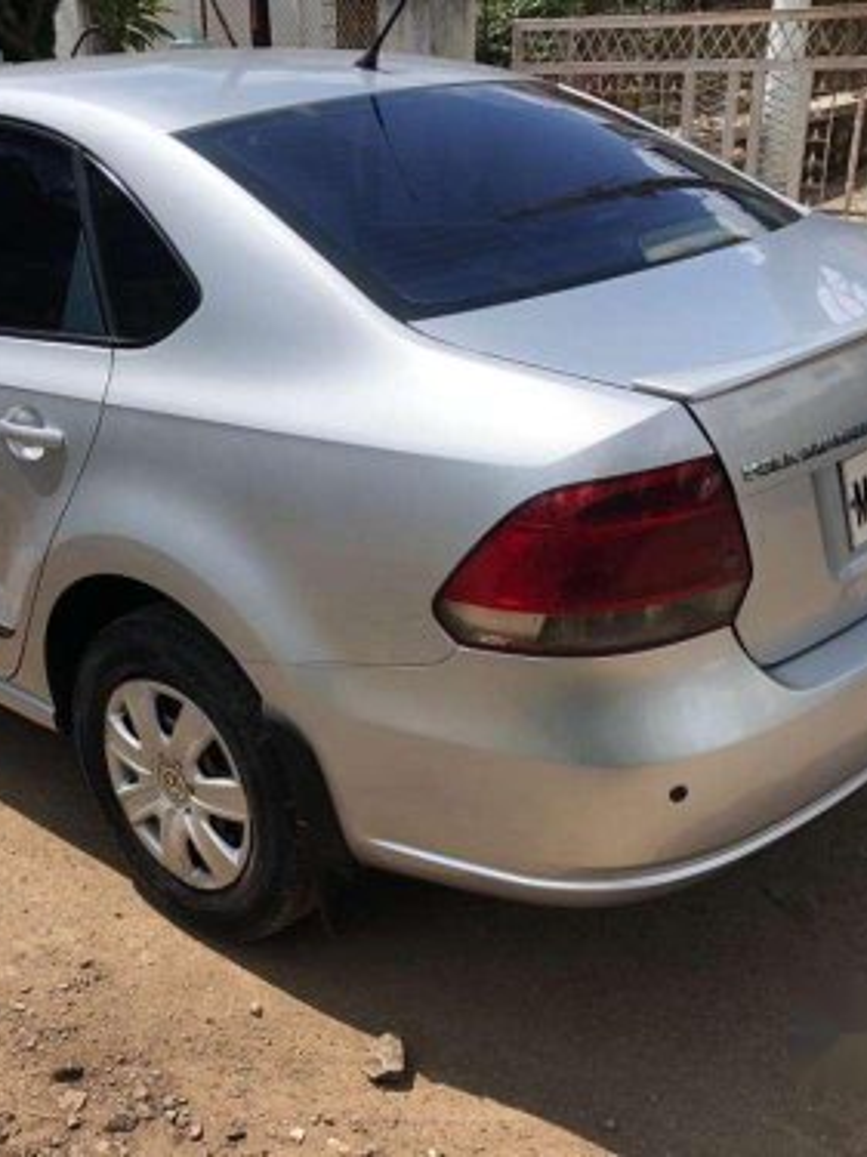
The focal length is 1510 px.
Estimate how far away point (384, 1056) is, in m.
2.732
